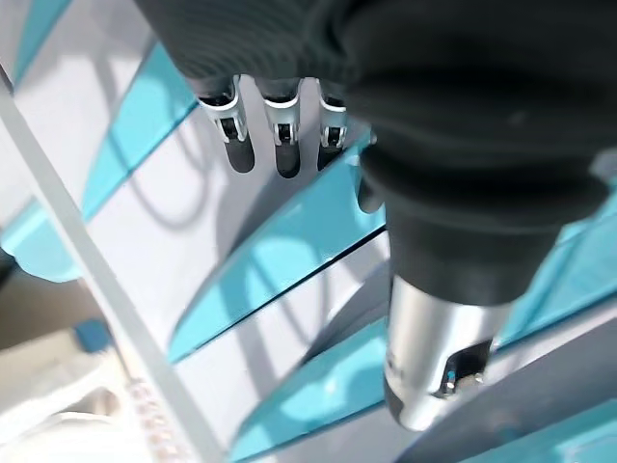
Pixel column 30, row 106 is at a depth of 17.3 centimetres.
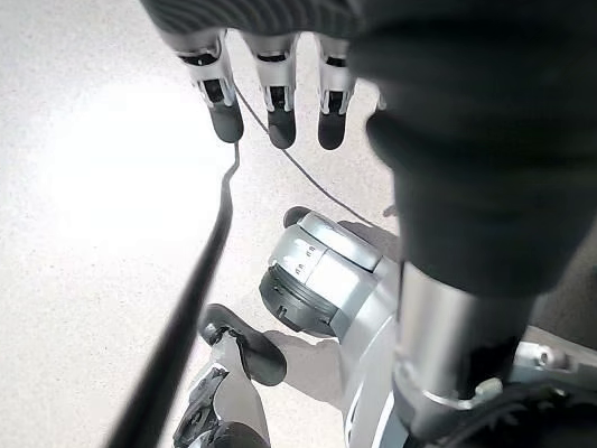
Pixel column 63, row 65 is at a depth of 64.9 centimetres.
